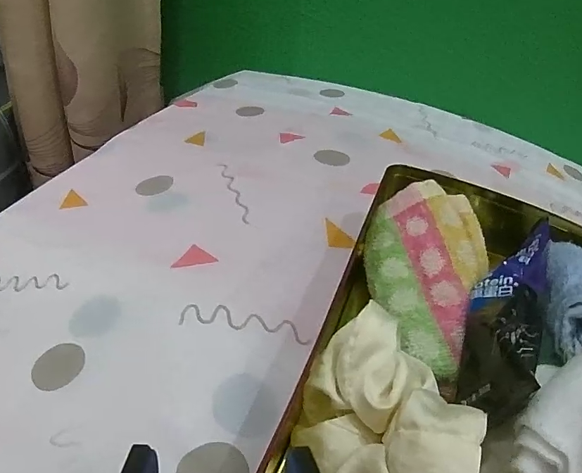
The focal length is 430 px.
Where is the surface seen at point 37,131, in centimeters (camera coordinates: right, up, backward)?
(-30.2, 14.8, -46.3)

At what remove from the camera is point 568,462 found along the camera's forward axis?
0.370 ft

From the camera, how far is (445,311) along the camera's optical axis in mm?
187

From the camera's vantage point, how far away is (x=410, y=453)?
0.409 feet

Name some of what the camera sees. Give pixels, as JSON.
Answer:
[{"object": "gold tin", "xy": [301, 418]}]

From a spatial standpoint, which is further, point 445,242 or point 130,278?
point 130,278

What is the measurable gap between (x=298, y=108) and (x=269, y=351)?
1.137 ft

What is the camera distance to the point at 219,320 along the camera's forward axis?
8.71 inches

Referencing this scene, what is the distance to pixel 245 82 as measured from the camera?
0.56m

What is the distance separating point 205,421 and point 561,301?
0.18m

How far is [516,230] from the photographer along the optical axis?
26.8 cm

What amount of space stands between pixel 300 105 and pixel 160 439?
41.2 cm

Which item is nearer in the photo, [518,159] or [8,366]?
[8,366]

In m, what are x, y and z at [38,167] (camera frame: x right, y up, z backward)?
(-0.320, 0.106, -0.493)

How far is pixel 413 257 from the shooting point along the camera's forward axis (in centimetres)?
22.3

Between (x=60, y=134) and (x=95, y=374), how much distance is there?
0.40 m

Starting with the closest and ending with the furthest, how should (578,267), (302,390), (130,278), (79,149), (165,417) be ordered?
(302,390)
(165,417)
(578,267)
(130,278)
(79,149)

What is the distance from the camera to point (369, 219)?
0.754ft
